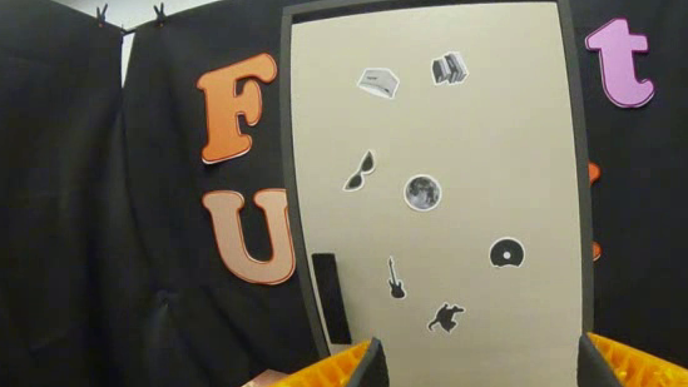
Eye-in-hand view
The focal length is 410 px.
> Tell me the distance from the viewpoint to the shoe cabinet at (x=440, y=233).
48 cm
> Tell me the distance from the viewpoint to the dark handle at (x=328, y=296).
50 cm
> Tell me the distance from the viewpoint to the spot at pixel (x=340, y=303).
49 cm
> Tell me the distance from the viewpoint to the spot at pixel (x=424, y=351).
50 cm
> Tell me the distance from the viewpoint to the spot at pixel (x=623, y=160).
85 cm
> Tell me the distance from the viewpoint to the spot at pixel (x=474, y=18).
44 cm
